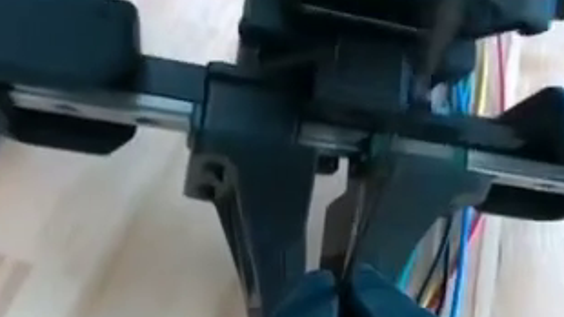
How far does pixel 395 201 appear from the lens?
0.153 metres

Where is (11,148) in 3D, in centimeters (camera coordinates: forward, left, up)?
(22.4, 10.1, 0.3)

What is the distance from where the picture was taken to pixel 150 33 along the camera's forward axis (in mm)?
267

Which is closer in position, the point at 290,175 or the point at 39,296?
the point at 290,175

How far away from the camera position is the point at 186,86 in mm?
156

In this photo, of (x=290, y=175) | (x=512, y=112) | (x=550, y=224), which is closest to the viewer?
(x=290, y=175)

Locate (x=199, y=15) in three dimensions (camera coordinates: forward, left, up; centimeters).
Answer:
(27.8, 3.8, 6.5)

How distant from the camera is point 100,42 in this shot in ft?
0.484

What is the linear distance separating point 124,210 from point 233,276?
4.7 cm

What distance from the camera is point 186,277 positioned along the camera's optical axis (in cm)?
20.1

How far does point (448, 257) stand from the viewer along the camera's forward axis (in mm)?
214

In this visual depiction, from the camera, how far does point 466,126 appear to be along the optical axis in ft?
0.525

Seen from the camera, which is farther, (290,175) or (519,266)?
(519,266)

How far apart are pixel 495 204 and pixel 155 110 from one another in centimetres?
10.9

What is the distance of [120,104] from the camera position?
152mm

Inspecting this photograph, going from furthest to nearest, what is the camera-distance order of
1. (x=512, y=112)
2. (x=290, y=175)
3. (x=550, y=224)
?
(x=550, y=224) → (x=512, y=112) → (x=290, y=175)

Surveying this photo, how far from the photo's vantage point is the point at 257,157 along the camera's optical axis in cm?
13.9

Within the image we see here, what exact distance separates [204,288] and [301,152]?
81 millimetres

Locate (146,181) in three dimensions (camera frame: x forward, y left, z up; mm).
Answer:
(221, 50, -9)

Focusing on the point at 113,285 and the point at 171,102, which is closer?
the point at 171,102

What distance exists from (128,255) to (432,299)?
10.7cm

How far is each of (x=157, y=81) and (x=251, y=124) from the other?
1.13 inches
